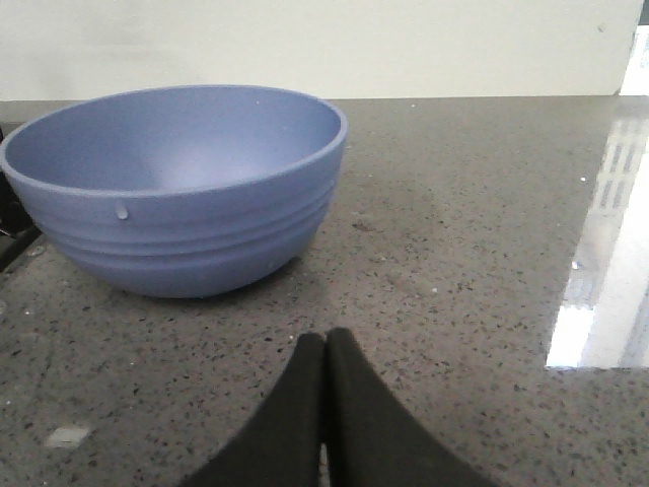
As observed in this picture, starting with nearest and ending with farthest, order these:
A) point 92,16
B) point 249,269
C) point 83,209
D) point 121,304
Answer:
point 83,209, point 249,269, point 121,304, point 92,16

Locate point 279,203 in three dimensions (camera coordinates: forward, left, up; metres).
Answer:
(0.186, 0.018, 0.011)

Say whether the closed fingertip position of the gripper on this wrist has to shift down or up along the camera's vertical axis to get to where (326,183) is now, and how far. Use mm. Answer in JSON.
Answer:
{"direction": "up", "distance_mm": 53}

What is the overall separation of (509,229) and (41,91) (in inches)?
20.61

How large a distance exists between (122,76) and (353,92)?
10.06 inches

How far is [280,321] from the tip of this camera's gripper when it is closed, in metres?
0.105

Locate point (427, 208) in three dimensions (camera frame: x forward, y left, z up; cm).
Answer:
(31.2, -6.2, 1.5)

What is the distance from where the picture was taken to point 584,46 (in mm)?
538

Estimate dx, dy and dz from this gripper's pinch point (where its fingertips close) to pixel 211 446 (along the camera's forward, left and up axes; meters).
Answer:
(0.048, 0.039, -0.039)

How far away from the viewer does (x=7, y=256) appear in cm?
26.5

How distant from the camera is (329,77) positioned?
1.818 feet

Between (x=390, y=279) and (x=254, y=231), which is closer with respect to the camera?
(x=254, y=231)

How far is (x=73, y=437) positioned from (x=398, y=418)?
0.139 metres

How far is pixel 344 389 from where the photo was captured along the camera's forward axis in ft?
0.284

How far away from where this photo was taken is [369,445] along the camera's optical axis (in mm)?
69

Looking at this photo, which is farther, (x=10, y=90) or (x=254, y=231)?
(x=10, y=90)

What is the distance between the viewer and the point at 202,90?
0.935ft

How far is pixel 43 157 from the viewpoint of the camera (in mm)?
232

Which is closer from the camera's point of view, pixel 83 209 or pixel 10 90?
pixel 83 209

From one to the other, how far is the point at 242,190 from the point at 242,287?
0.080m

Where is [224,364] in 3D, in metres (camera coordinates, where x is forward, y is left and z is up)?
(0.197, 0.041, -0.052)

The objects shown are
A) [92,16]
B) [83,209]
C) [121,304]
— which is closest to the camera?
[83,209]

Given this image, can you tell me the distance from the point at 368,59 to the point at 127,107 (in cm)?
33.4

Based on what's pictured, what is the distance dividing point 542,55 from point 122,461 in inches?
21.75

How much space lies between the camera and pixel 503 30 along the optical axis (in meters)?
0.530

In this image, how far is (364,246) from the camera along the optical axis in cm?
27.3

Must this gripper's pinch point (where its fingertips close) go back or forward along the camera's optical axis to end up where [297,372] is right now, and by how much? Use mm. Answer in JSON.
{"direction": "back", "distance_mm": 25}
